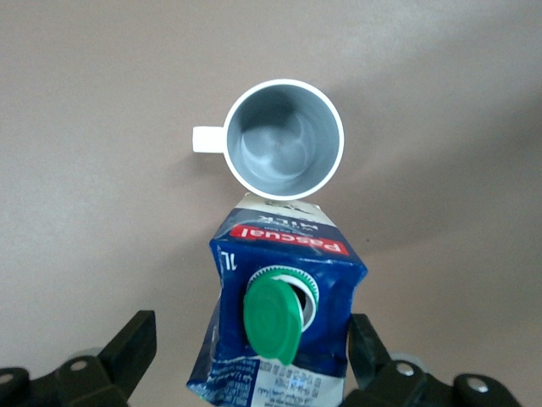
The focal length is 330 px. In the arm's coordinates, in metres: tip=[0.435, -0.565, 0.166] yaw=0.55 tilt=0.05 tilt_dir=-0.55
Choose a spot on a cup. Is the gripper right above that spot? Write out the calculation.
Cup: pixel (279, 140)
Going straight down, the gripper lands at: (253, 331)
Error right in the picture ≈ 0.022 m
Error up in the picture ≈ 0.104 m
Picture right, in the arm's axes = (cos(yaw), sin(yaw)) = (cos(0.55), sin(0.55)) = (0.853, 0.523)
Picture up, in the arm's axes = (-sin(yaw), cos(yaw)) = (-0.523, 0.853)
Move = error right × picture right + error up × picture up = 0.022 × (0.853, 0.523) + 0.104 × (-0.523, 0.853) = (-0.036, 0.100) m
New position = tip + move = (0.435, -0.565) + (-0.036, 0.100) = (0.399, -0.465) m
Length of the move = √((-0.036)² + 0.100²) = 0.106 m
Lined up (within 0.02 m)? 0.106 ≥ 0.02, so no
